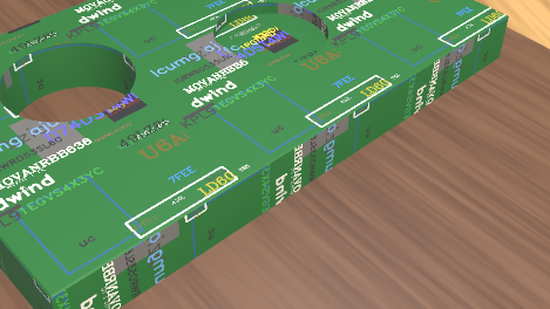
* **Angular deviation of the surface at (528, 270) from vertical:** 90 degrees
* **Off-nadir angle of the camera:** 48 degrees
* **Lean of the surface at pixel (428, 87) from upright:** 0 degrees
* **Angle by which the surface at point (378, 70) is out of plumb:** 90 degrees
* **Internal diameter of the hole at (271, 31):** 4 centimetres
